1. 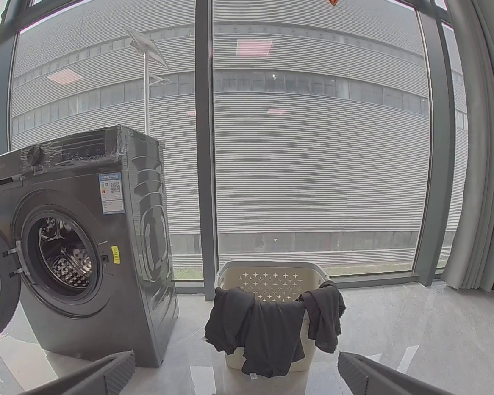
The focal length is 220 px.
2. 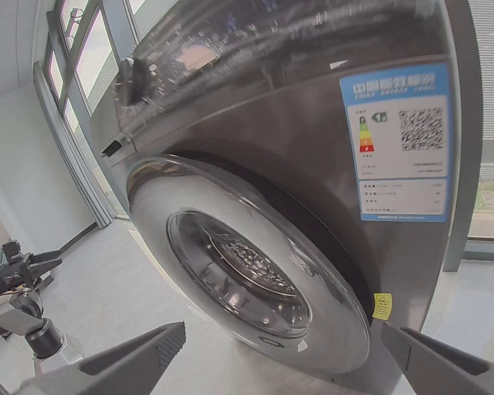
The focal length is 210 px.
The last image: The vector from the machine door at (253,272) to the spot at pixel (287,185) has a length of fourteen inches.
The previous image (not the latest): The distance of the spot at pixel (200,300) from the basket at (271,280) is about twenty-one inches.
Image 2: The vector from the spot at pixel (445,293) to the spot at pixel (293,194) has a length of thirty-one inches.
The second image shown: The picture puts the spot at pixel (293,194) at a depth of seven inches.
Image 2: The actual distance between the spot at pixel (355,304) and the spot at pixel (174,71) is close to ten inches.
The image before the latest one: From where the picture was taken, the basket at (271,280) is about thirty-three inches away.
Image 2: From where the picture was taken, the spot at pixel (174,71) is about seven inches away.
